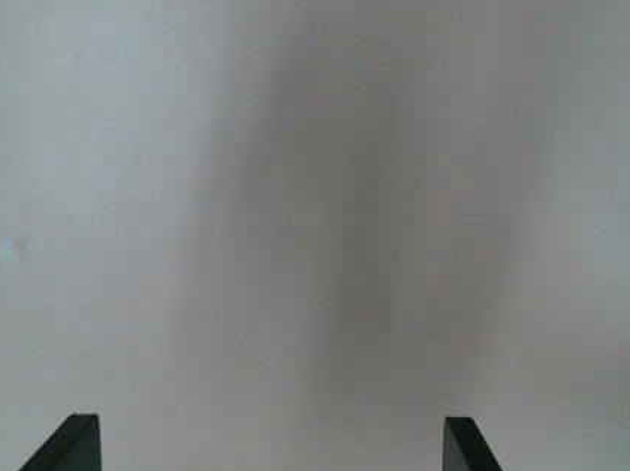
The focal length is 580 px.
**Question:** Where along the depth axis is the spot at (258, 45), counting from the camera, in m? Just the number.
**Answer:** 0.431

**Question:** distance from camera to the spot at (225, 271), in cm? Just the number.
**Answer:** 47.4

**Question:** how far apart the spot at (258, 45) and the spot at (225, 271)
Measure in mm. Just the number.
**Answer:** 180

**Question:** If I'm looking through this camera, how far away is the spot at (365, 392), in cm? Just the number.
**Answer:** 52.8

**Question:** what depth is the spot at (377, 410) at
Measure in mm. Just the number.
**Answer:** 535

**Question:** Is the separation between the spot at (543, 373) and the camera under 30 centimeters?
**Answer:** no

